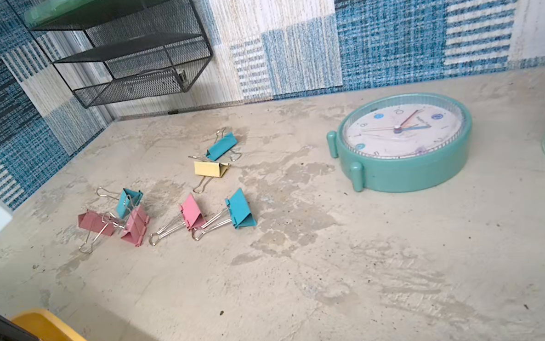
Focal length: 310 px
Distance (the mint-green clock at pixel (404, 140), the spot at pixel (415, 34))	23.1 cm
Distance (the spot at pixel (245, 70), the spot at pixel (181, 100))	18.7 cm
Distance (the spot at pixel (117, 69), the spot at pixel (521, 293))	80.8 cm
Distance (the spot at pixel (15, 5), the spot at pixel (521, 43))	92.6 cm
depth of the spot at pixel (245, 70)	64.0 cm
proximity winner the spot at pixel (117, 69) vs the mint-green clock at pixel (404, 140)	the mint-green clock at pixel (404, 140)
